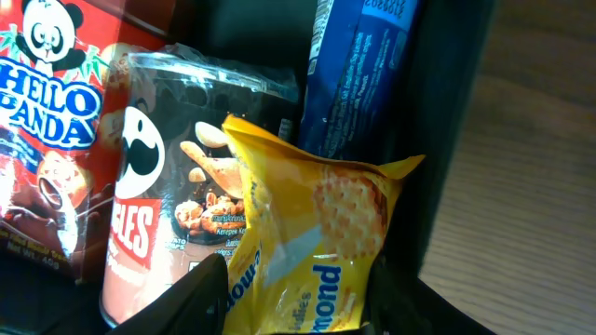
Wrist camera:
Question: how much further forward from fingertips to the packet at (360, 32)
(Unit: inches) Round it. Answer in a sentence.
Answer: The approach depth from the fingertips to the packet at (360, 32) is about 2 inches.

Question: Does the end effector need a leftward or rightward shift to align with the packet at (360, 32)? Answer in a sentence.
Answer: To grasp the packet at (360, 32), the jaws have to slide right.

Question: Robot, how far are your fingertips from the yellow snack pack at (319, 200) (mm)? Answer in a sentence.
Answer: Distance from the claw tips to the yellow snack pack at (319, 200) is estimated at 29 millimeters.

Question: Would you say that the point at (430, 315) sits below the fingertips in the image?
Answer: Yes.

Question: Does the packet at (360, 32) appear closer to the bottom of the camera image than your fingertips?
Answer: No.

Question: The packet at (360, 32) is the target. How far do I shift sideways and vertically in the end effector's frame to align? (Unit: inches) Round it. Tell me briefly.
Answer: It's 1 inch right and 3 inches up.

